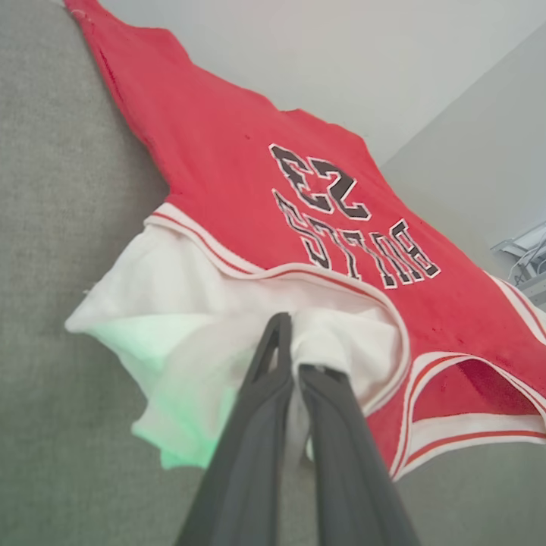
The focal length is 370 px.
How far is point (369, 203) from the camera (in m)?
0.36
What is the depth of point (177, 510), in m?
0.15
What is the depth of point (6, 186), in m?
0.17
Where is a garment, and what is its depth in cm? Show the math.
Position in the image: (283, 205)
Opposite edges: (100, 70), (532, 441)
Span in the image = sqrt((532 - 100)^2 + (441 - 70)^2) = 569 px
True span ≈ 38.5 cm
Depth = focal length * true span / span in the image = 370 * 38.5 / 569 = 25.0 cm
